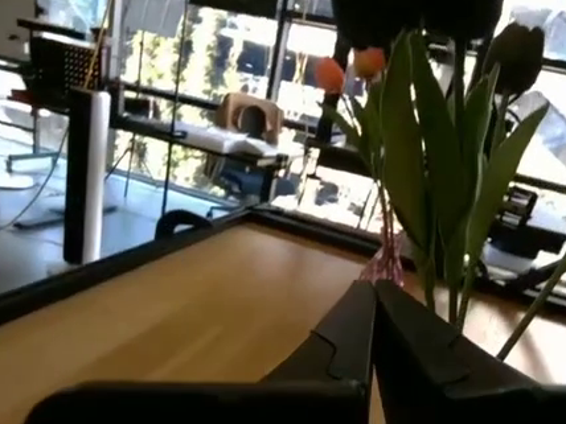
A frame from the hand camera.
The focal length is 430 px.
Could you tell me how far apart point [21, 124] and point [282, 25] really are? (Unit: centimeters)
236.5 centimeters.
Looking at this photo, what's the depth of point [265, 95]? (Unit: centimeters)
361.6 centimeters.
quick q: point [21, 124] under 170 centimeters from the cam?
No.
